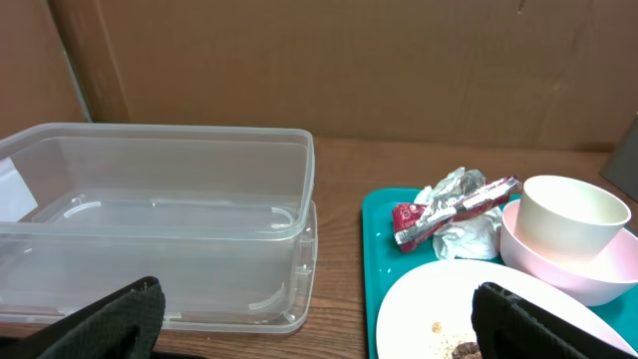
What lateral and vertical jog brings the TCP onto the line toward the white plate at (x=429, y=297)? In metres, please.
0.096 to the right, 0.145 down
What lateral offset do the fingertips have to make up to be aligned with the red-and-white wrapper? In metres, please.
0.098 to the right
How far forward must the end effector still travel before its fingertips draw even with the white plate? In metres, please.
0.139
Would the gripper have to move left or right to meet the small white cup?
right
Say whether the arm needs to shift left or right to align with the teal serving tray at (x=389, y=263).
right
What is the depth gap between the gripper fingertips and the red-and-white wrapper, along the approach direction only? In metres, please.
0.208
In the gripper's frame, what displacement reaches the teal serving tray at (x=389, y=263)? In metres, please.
0.070 to the right, 0.150 down, 0.189 forward
